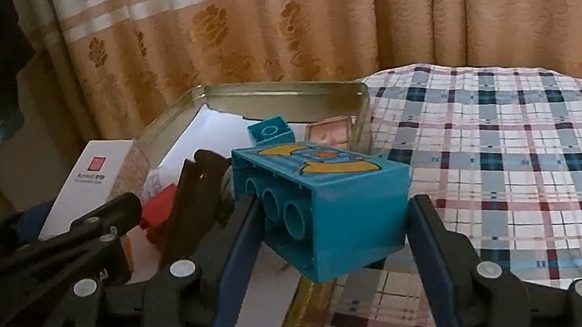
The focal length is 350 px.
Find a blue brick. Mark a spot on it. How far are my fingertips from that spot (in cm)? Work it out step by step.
Where the fingertips would meet: pixel (336, 207), depth: about 12.9 cm
Blue brick: pixel (333, 206), depth: about 9.6 cm
Ahead = object depth - fingertip depth = 9.6 - 12.9 = -3.3 cm
Right of the fingertips: about -0.1 cm
Down from the fingertips: about -1.0 cm
Total distance = sqrt(ahead^2 + right^2 + down^2) = sqrt((-3.3)^2 + (-0.1)^2 + (-1.0)^2) = 3.4 cm
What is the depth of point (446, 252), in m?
0.084
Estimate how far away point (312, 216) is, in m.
0.094
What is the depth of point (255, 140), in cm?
26.3
